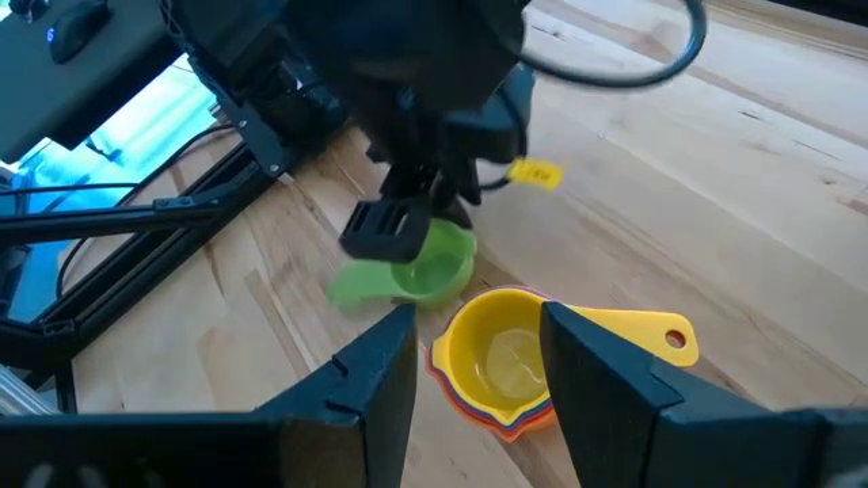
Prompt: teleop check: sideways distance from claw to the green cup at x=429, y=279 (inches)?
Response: The sideways correction needed to align the end effector with the green cup at x=429, y=279 is 0.9 inches to the left.

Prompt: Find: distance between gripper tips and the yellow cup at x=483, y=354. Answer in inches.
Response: The separation between the fingertips and the yellow cup at x=483, y=354 measures 7.0 inches.

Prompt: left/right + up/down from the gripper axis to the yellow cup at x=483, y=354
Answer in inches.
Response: To line the gripper up with the yellow cup at x=483, y=354 in its own frame, it should move 0.6 inches to the right and 4.2 inches down.

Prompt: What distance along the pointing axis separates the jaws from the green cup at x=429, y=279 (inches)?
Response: Looking down the gripper's axis, the fingertips are behind the green cup at x=429, y=279 by 8.5 inches.

